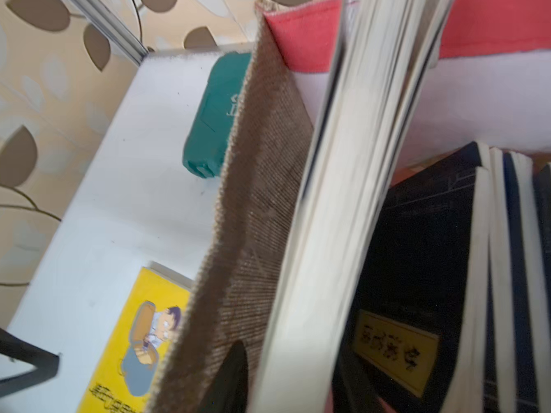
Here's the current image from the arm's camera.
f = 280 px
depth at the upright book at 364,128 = 0.08 m
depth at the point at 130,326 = 0.39 m
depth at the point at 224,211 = 0.10 m
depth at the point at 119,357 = 0.38 m
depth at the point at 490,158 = 0.15 m
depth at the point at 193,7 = 0.51 m
